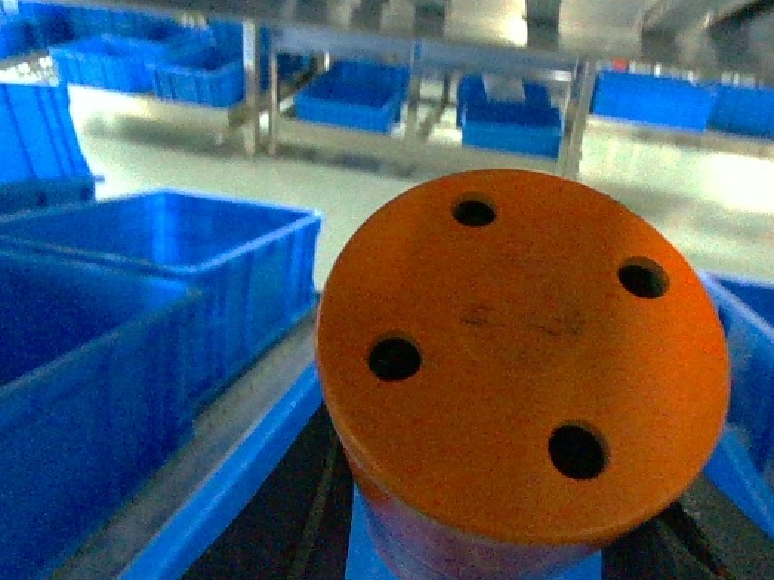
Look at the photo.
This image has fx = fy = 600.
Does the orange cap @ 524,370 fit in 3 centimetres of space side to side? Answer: No
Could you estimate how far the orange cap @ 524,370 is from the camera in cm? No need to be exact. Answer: 6
